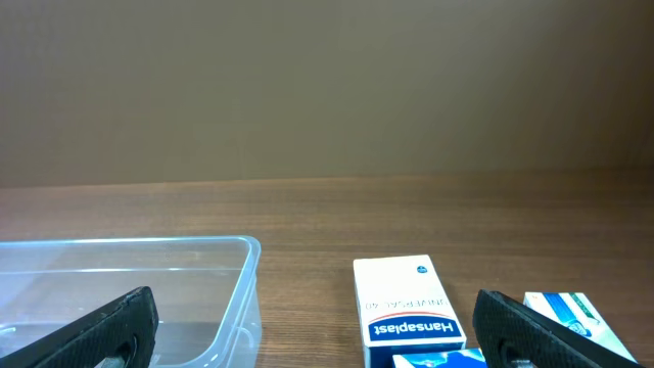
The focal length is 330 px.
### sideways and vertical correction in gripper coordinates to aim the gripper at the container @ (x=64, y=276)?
left: 25.3 centimetres, then down: 14.4 centimetres

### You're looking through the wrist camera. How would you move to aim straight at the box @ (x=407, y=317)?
right: 7.0 centimetres, then down: 14.8 centimetres

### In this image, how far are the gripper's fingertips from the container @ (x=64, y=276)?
34.2 centimetres

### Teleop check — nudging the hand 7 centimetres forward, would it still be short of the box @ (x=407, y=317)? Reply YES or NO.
YES

